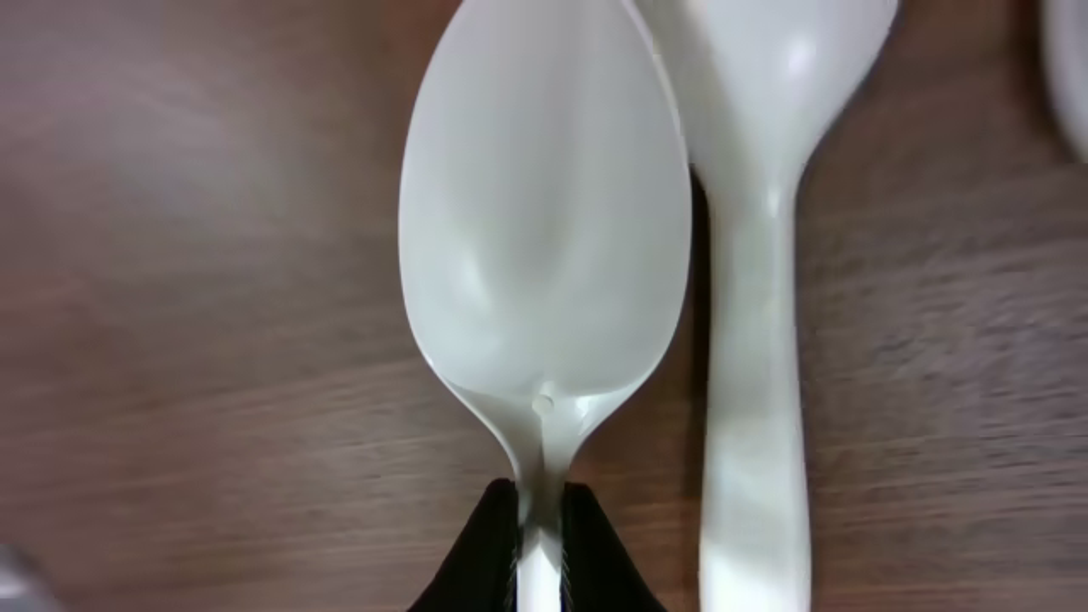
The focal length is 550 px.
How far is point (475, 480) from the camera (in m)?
0.118
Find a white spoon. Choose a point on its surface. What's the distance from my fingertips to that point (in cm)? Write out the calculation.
Where the fingertips would meet: pixel (537, 507), depth ≈ 9.5 cm
White spoon: pixel (546, 184), depth ≈ 8.2 cm
Ahead = object depth - fingertip depth = 8.2 - 9.5 = -1.3 cm
Right of the fingertips ≈ 0.1 cm
Down from the fingertips ≈ -5.3 cm
Distance = √(ahead² + right² + down²) = √((-1.3)² + 0.1² + (-5.3)²) = 5.5 cm
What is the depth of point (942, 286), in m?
0.088
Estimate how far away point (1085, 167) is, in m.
0.078
